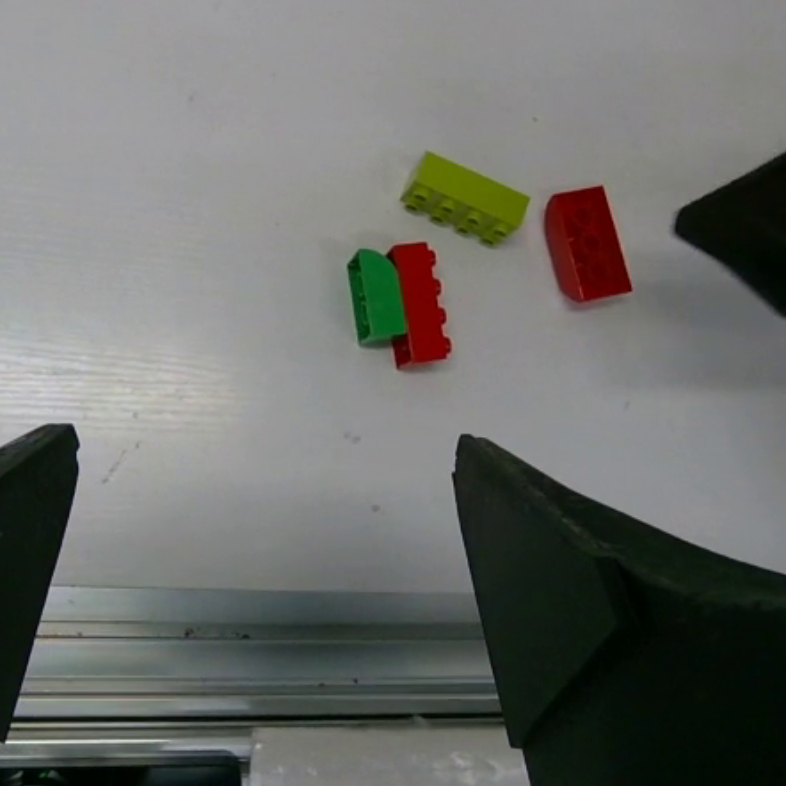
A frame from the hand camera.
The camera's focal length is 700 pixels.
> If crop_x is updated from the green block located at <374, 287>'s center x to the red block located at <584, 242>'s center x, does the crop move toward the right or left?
right
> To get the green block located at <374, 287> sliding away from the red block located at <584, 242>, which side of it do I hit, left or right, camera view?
right
